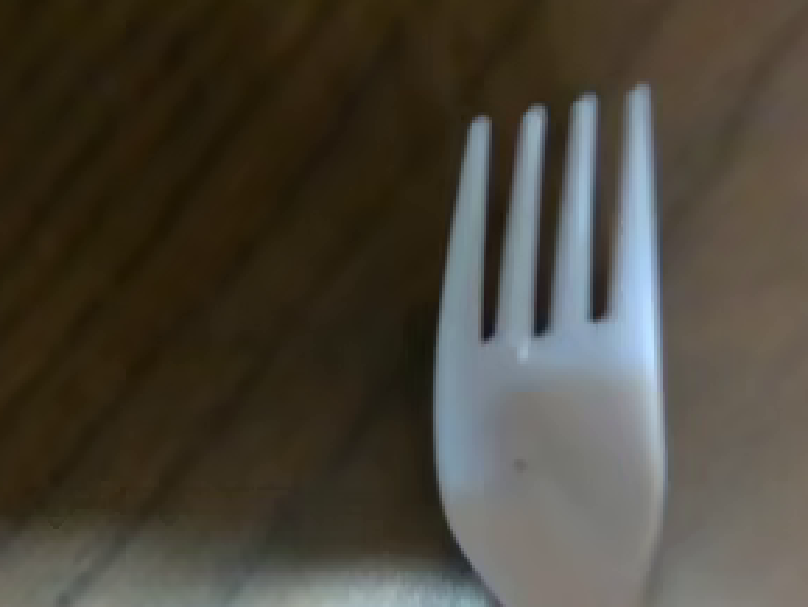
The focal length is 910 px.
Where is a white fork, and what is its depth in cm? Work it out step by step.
Location: (549, 401)
Edge pixels: (452, 525), (658, 518)
Size in pixels = sqrt((658 - 452)^2 + (525 - 518)^2) = 206 px
Physical size: about 2.5 cm
Distance = focal length * physical size / size in pixels = 910 * 2.5 / 206 = 11.0 cm
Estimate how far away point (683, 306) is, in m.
0.101
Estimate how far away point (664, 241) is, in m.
0.098
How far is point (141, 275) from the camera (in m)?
0.095
